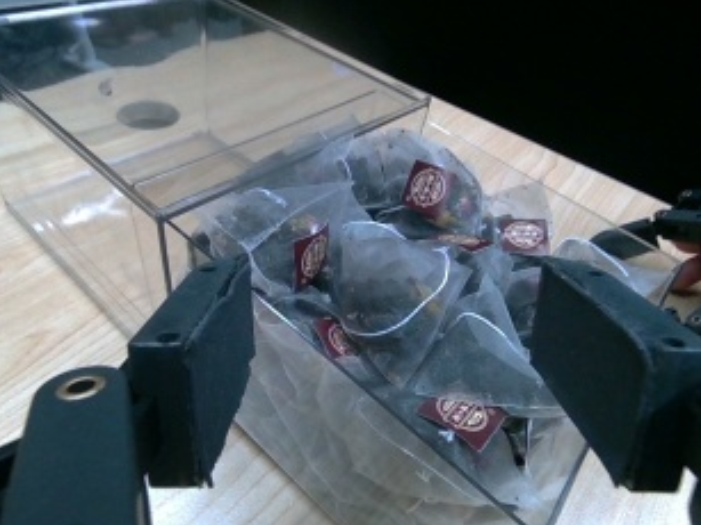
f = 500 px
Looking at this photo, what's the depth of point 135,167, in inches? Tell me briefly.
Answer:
Approximately 13.7 inches.
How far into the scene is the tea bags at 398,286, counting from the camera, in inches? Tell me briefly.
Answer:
I'd estimate 6.3 inches.
